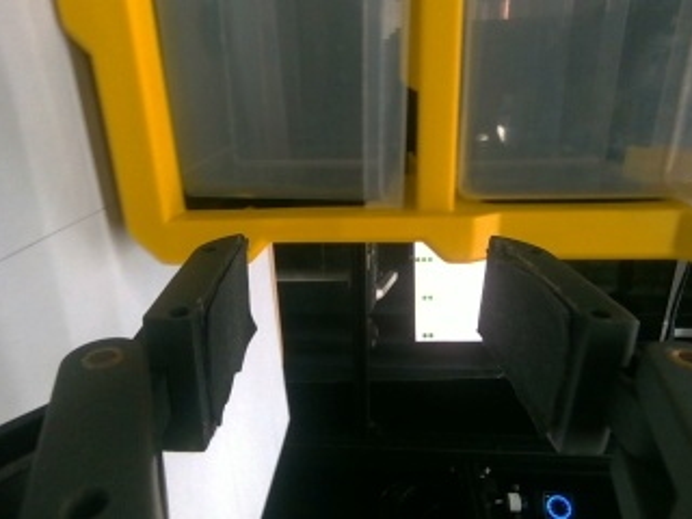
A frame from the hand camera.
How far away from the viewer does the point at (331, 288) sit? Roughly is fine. 81 in.
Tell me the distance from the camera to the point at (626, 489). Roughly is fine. 3 in.
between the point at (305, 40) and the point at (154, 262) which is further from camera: The point at (154, 262).
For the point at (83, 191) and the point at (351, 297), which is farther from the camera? The point at (351, 297).
